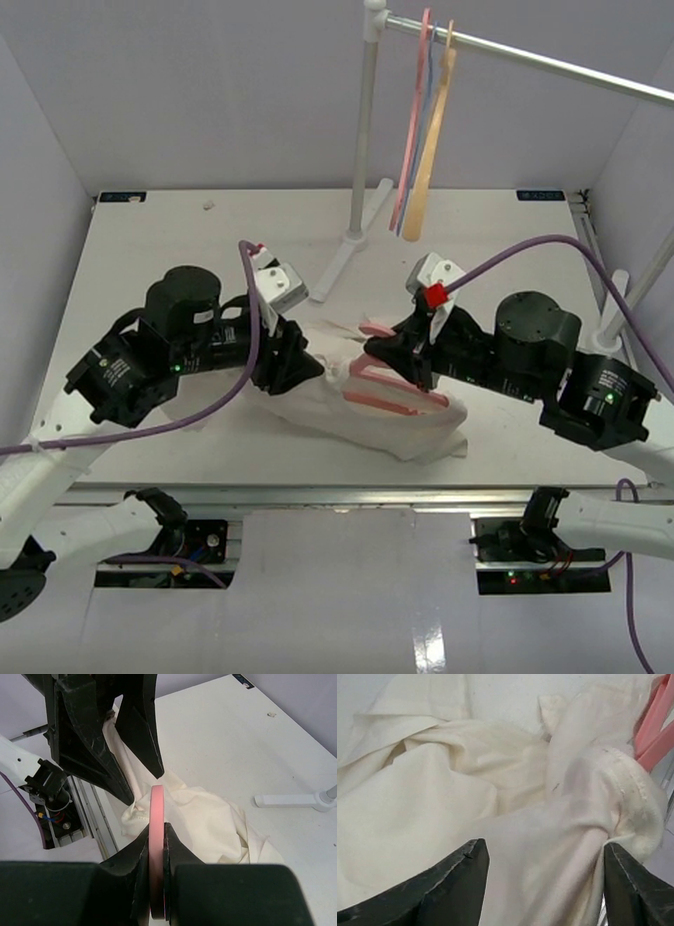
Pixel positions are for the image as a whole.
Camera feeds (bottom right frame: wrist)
<question>from the fingertips, is the t-shirt at (447, 794) under 600 millimetres away
Answer yes or no.</question>
<answer>Yes.</answer>
